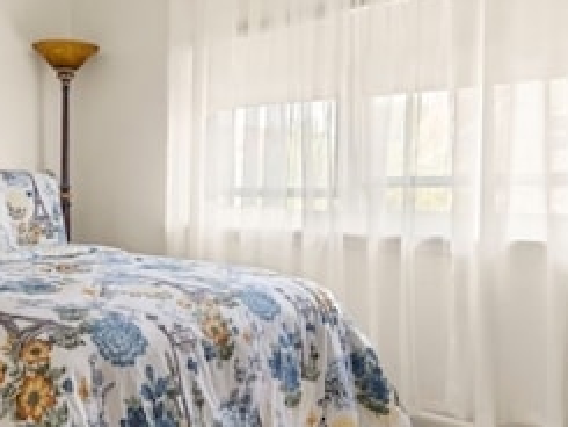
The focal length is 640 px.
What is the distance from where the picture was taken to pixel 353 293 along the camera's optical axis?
2.87 meters

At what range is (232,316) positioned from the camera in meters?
1.78

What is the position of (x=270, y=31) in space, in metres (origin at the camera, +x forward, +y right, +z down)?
(3.00, -0.09, -0.85)

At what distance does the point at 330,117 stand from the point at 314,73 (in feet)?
0.70

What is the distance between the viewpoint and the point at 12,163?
3.41m

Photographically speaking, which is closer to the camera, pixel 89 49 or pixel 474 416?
pixel 474 416

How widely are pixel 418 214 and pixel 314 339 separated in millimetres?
839

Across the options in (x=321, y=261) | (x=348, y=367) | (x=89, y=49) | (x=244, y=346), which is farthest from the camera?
(x=89, y=49)

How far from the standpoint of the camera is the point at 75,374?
1268mm

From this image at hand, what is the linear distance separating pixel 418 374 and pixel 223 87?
154cm

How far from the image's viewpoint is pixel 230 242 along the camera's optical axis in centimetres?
314

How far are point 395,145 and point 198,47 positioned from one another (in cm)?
111

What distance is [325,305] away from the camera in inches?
86.2

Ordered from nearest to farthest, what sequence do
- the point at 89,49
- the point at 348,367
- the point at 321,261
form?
the point at 348,367, the point at 321,261, the point at 89,49

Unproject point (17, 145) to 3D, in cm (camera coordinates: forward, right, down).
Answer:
(344, -155, -40)

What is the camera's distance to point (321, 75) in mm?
2869

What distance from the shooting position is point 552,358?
244 cm

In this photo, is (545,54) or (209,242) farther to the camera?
(209,242)

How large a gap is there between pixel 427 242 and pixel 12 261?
5.30 ft

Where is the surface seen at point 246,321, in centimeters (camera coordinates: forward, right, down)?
(182, -12, 30)

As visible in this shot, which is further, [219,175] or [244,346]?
[219,175]

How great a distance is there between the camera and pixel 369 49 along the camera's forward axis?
275 cm

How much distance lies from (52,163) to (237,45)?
55.5 inches
